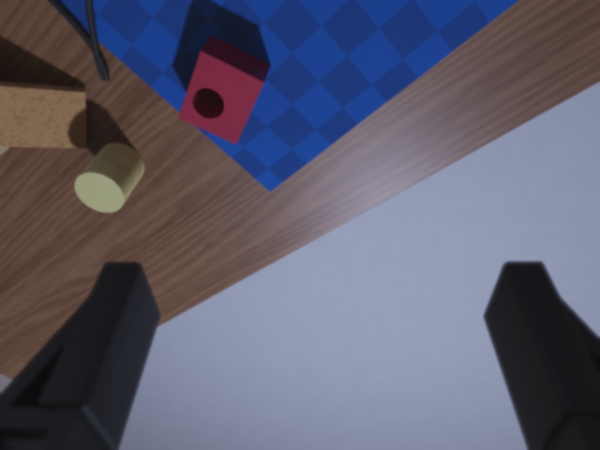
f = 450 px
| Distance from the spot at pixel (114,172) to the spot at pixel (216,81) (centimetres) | 14.3 |
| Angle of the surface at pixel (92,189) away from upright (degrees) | 90 |
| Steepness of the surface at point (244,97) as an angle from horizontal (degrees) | 0 |
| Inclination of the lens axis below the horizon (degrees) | 50 |
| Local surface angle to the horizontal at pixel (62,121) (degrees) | 28 |
